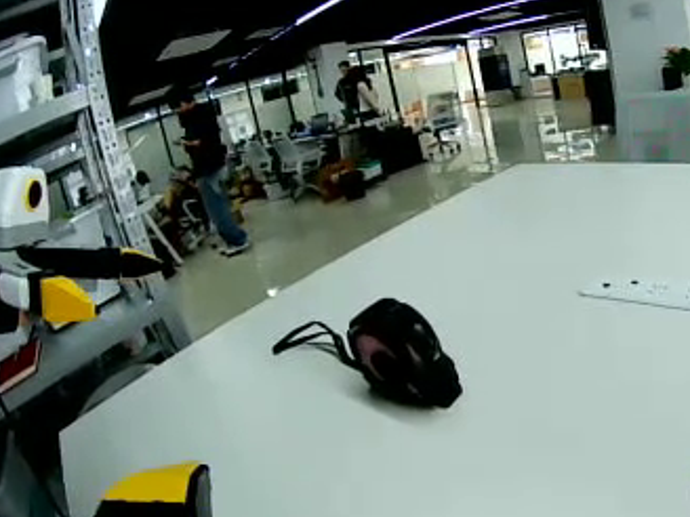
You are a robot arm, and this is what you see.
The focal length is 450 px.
Is pixel (226, 221) more than 6 m from where the picture was taken?
Answer: No.
Measure pixel (474, 476) to pixel (198, 253), straight line. [m]
Answer: 4.7 m.
Distance, pixel (510, 202) to pixel (400, 57)? [m]
Answer: 5.3 m.
distance pixel (255, 240) and pixel (596, 101)
[m]
Answer: 4.4 m.
How far is pixel (198, 253) beyond pixel (510, 202) as seen from the camera? [m]
Answer: 3.8 m.
How far does the camera sit from pixel (400, 57)? [m]
Answer: 5.4 m.
